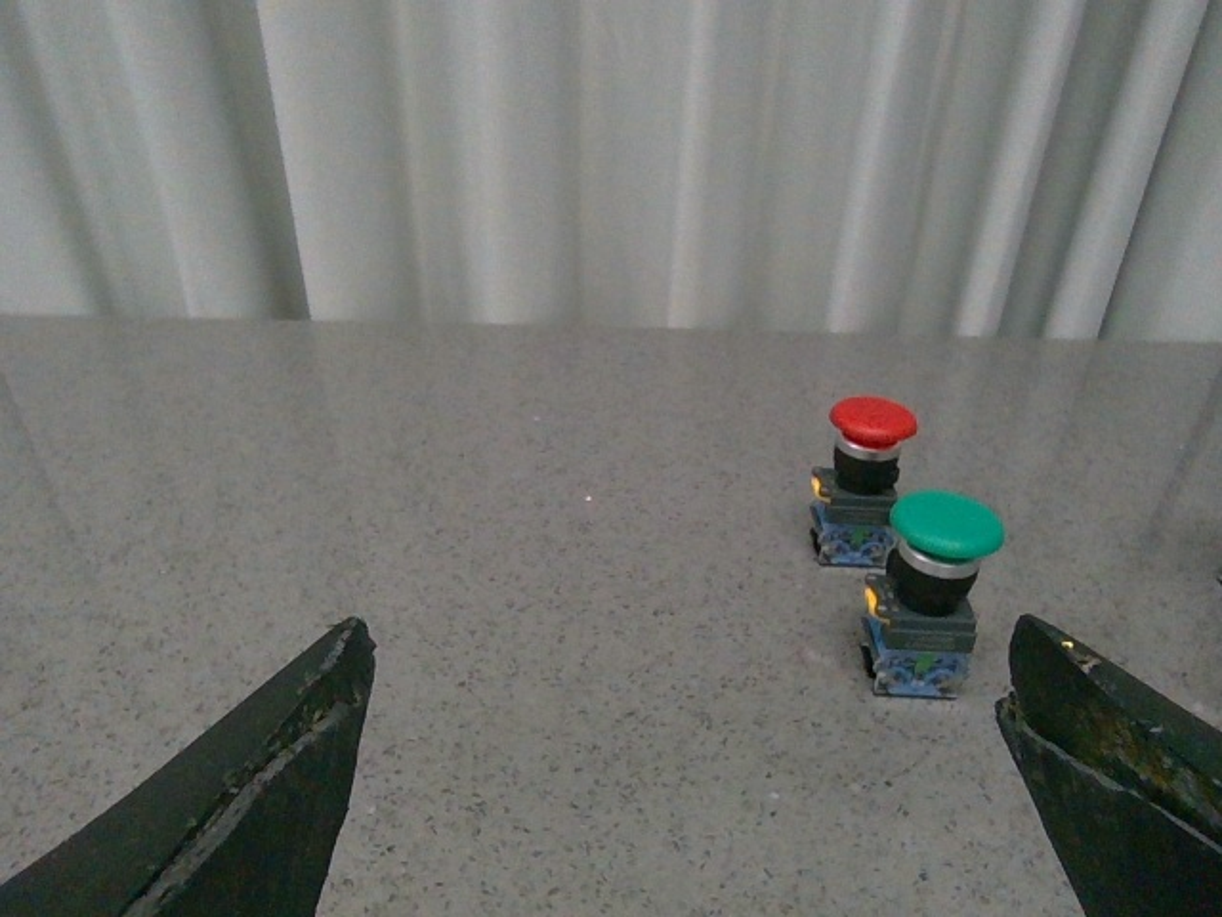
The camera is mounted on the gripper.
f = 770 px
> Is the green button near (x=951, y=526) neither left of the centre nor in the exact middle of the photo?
yes
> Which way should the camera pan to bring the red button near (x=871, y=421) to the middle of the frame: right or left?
right
